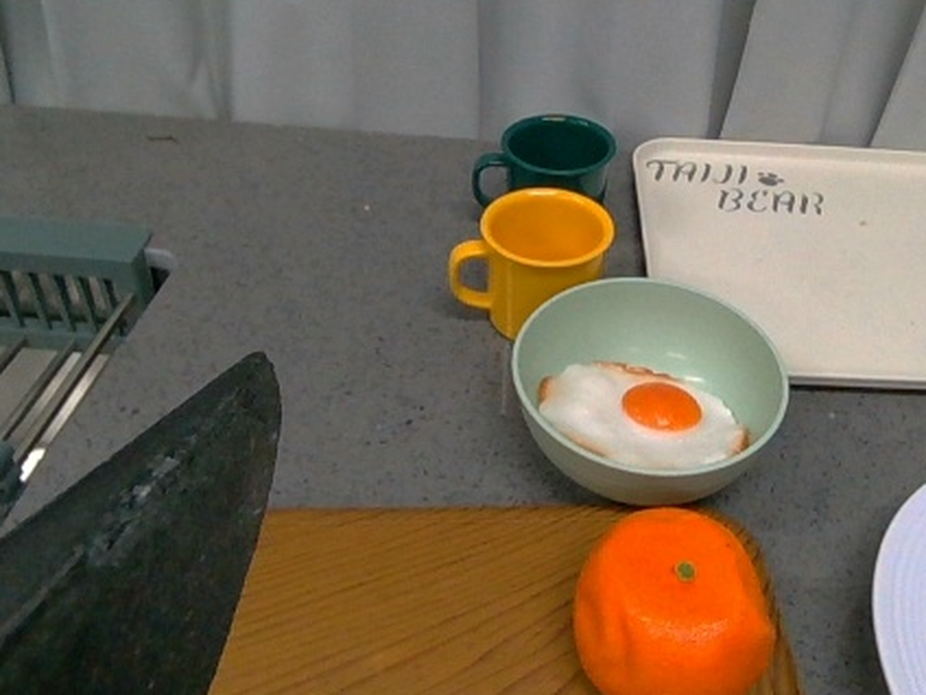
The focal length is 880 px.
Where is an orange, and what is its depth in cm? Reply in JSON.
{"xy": [671, 617], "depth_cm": 30.5}
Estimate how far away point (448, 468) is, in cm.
43.6
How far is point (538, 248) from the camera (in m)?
0.534
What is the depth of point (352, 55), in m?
0.690
